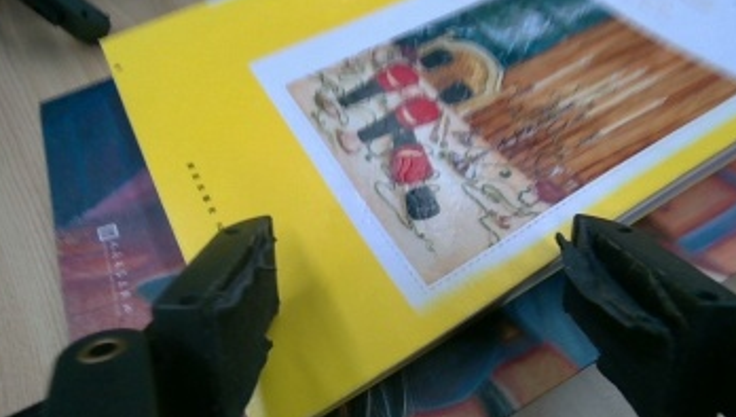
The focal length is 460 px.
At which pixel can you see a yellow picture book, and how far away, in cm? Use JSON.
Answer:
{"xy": [284, 149], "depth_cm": 12.9}

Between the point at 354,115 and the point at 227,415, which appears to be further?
the point at 354,115

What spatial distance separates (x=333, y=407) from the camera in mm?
94

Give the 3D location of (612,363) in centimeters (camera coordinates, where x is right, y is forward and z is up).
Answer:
(4.0, 7.4, -2.6)

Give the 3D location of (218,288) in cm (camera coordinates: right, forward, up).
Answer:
(-2.2, 6.7, -1.2)

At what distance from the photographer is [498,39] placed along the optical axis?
14.8cm

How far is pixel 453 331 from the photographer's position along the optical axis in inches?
3.97

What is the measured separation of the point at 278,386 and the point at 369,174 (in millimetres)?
58

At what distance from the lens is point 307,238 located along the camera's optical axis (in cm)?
11.3

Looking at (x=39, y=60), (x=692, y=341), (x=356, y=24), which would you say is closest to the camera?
(x=692, y=341)

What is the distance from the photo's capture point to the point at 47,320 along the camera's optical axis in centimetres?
17.6

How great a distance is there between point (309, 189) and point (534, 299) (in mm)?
65

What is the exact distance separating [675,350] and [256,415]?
0.069 m

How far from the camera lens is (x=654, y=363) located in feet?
0.212

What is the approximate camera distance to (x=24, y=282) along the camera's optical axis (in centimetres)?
18.5

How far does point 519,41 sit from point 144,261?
0.436 feet

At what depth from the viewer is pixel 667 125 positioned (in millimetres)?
119

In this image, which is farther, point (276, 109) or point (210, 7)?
point (210, 7)
